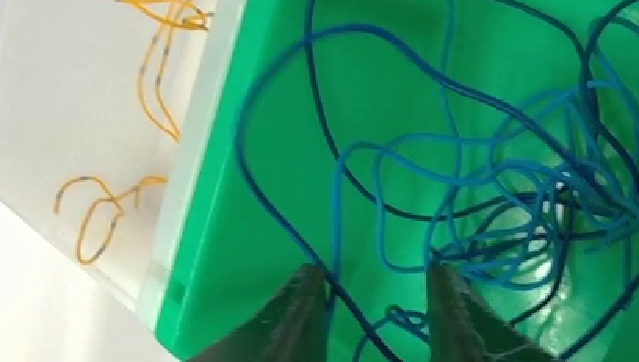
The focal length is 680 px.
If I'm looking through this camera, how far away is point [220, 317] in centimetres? 19.1 cm
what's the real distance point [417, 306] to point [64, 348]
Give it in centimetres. 22.6 cm
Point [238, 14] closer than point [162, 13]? yes
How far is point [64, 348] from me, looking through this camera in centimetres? 36.8 cm
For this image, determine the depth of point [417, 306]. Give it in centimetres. 22.2 cm
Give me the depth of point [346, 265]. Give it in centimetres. 21.4 cm
